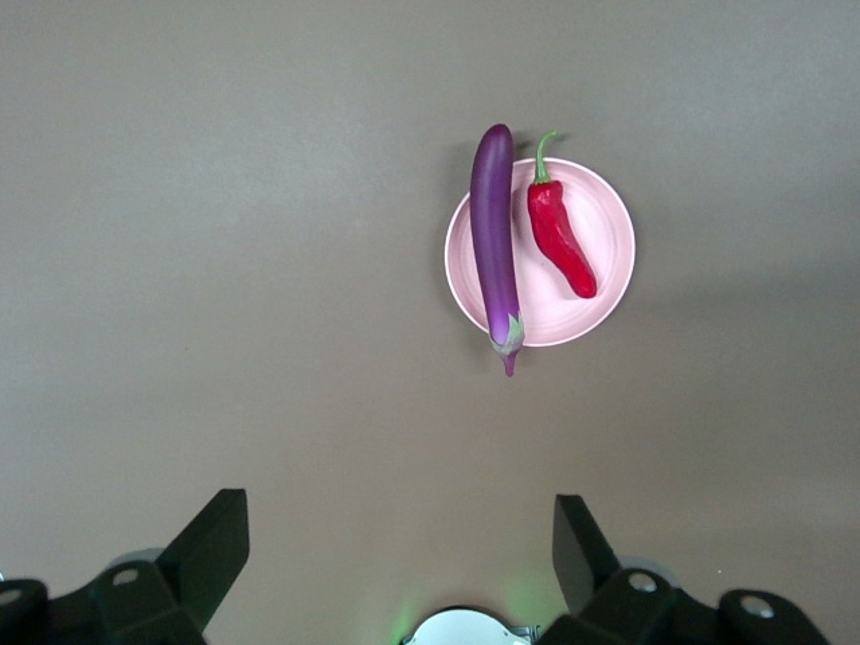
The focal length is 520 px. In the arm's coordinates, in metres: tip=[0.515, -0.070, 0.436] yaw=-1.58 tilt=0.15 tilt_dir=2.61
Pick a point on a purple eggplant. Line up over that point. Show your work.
Purple eggplant: at (493, 157)
Where the gripper would land: (454, 302)
Error right in the image ≈ 0.041 m
Error up in the image ≈ 0.144 m
Image right, in the arm's axes = (cos(yaw), sin(yaw)) = (cos(-1.58), sin(-1.58)) = (-0.009, -1.000)
Image up, in the arm's axes = (-sin(yaw), cos(yaw)) = (1.000, -0.009)
Move = error right × image right + error up × image up = 0.041 × (-0.009, -1.000) + 0.144 × (1.000, -0.009) = (0.144, -0.042) m
Goal = tip + move = (0.515, -0.070) + (0.144, -0.042) = (0.659, -0.112) m
Distance to move = √(0.144² + (-0.042)²) = 0.150 m
Lined up to begin with (within 0.02 m)? 0.150 ≥ 0.02, so no
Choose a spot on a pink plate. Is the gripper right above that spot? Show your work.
Pink plate: at (556, 316)
Where the gripper would land: (454, 302)
Error right in the image ≈ 0.114 m
Error up in the image ≈ -0.020 m
Image right, in the arm's axes = (cos(yaw), sin(yaw)) = (cos(-1.58), sin(-1.58)) = (-0.009, -1.000)
Image up, in the arm's axes = (-sin(yaw), cos(yaw)) = (1.000, -0.009)
Move = error right × image right + error up × image up = 0.114 × (-0.009, -1.000) + (-0.020) × (1.000, -0.009) = (-0.021, -0.114) m
Goal = tip + move = (0.515, -0.070) + (-0.021, -0.114) = (0.494, -0.184) m
Distance to move = √((-0.021)² + (-0.114)²) = 0.116 m
Lined up (within 0.02 m)? 0.116 ≥ 0.02, so no
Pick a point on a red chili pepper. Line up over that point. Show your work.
Red chili pepper: at (547, 214)
Where the gripper would land: (454, 302)
Error right in the image ≈ 0.096 m
Error up in the image ≈ 0.092 m
Image right, in the arm's axes = (cos(yaw), sin(yaw)) = (cos(-1.58), sin(-1.58)) = (-0.009, -1.000)
Image up, in the arm's axes = (-sin(yaw), cos(yaw)) = (1.000, -0.009)
Move = error right × image right + error up × image up = 0.096 × (-0.009, -1.000) + 0.092 × (1.000, -0.009) = (0.091, -0.097) m
Goal = tip + move = (0.515, -0.070) + (0.091, -0.097) = (0.606, -0.167) m
Distance to move = √(0.091² + (-0.097)²) = 0.133 m
Lined up to begin with (within 0.02 m)? 0.133 ≥ 0.02, so no
